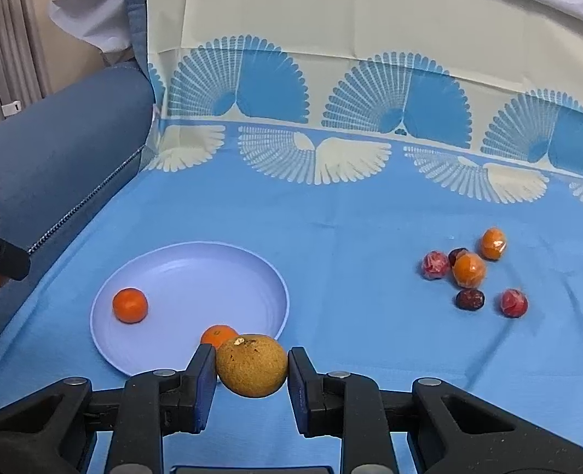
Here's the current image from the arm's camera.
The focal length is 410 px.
- How far apart are the plate @ (201,276) and the similar yellow-brown fruit @ (251,364) in real space, point to point (metres)? Just the number.
= 0.33
- Let me know the depth of the similar yellow-brown fruit @ (251,364). [metres] Just the number.
= 0.13
- quick q: the point at (107,158) farther from cam than the point at (73,295)? (yes/no)
= yes
- Looking from the camera, how much further away is the plate @ (201,276) than the point at (99,424) (metres)? Just the number.
= 0.37
- Relative to the camera, is the point at (29,166) nearer than the point at (300,86)? (yes/no)
= yes
- Camera-to-point at (34,53) range (metres)? Just the number.
= 0.90
- How long would a straight line from the point at (99,424) to the point at (73,295) be (metres)? Just the number.
= 0.40
- Find the distance between the point at (469,81) and the camera. [metres] Just the number.
= 0.66
